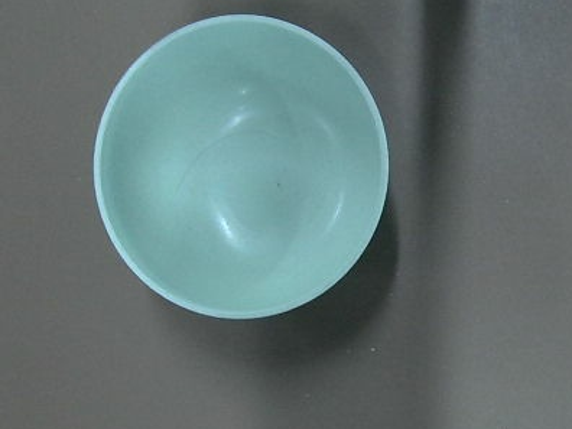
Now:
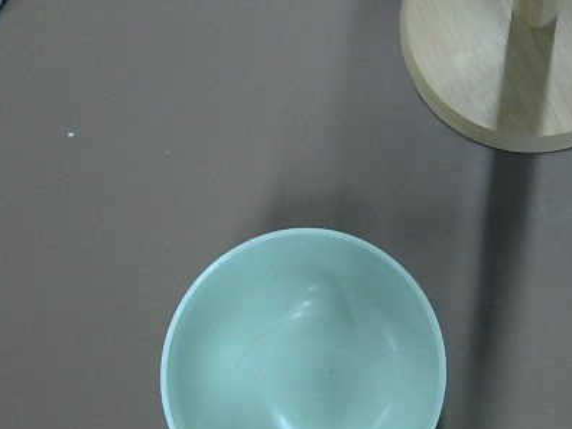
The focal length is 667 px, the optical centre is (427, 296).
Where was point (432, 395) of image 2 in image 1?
[377, 180]
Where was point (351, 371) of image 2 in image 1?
[299, 181]
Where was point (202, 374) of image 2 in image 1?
[143, 192]
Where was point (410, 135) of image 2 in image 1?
out of view
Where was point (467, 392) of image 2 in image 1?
[419, 191]
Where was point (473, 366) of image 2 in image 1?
[423, 163]
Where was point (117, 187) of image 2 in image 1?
[30, 13]
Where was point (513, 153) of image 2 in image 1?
out of view
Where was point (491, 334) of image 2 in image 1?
[439, 129]
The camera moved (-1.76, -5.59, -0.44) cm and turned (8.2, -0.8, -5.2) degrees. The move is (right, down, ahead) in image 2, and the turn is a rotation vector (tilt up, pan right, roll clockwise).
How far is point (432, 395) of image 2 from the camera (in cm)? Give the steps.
Same point in image 1: (377, 180)
Lens distortion: small
With the camera's turn undone = (377, 180) rotated by (-8.2, 0.8, 5.2) degrees = (393, 273)
Disparity in y = 273 - 395 = -122 px
Pixels from centre = 273 - 296 = -23 px
Depth = (focal length * move down - pixels from centre * move ahead) / disparity = (667 * (-5.59) - (-23) * (-0.44)) / (-122) = (-3728.53 - 10.12) / (-122) = -3738.65 / (-122) = 30.6 cm
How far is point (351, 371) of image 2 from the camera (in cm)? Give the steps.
Same point in image 1: (299, 181)
Lens distortion: small
With the camera's turn undone = (299, 181) rotated by (-8.2, 0.8, 5.2) degrees = (317, 267)
Disparity in y = 267 - 371 = -104 px
Pixels from centre = 267 - 296 = -29 px
Depth = (focal length * move down - pixels from centre * move ahead) / disparity = (667 * (-5.59) - (-29) * (-0.44)) / (-104) = (-3728.53 - 12.76) / (-104) = -3741.29 / (-104) = 36.0 cm
